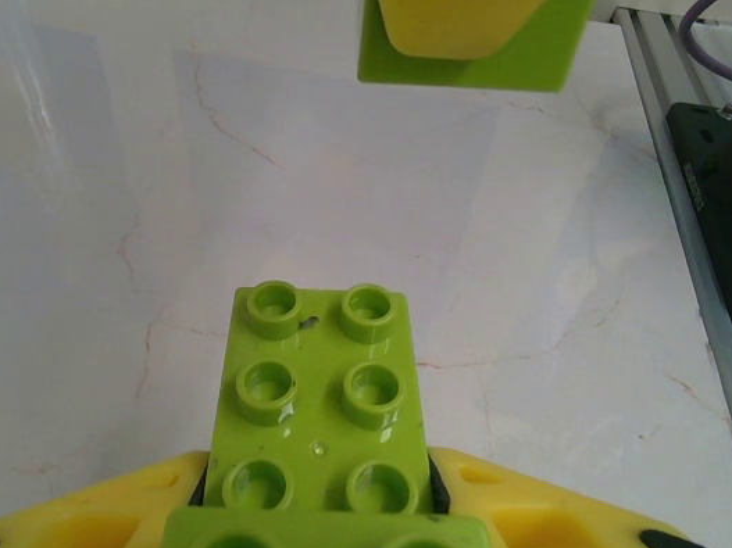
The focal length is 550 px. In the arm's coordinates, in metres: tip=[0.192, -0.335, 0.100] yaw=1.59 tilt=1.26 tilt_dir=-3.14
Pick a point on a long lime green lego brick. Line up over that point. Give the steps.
Long lime green lego brick: at (318, 415)
Spot straight below the gripper: (318, 478)
Gap right in the picture ≈ 0.000 m
Gap up in the picture ≈ 0.001 m
Picture right, in the arm's axes = (cos(yaw), sin(yaw)) = (cos(1.59), sin(1.59)) = (-0.019, 1.000)
Picture up, in the arm's axes = (-sin(yaw), cos(yaw)) = (-1.000, -0.019)
Move = gap right × picture right + gap up × picture up = 0.000 × (-0.019, 1.000) + 0.001 × (-1.000, -0.019) = (-0.001, 0.000) m
Target = tip + move = (0.192, -0.335) + (-0.001, 0.000) = (0.191, -0.335) m
Length of the move = √((-0.001)² + 0.000²) = 0.001 m
Already lined up (within 0.02 m)? 0.001 < 0.02, so yes
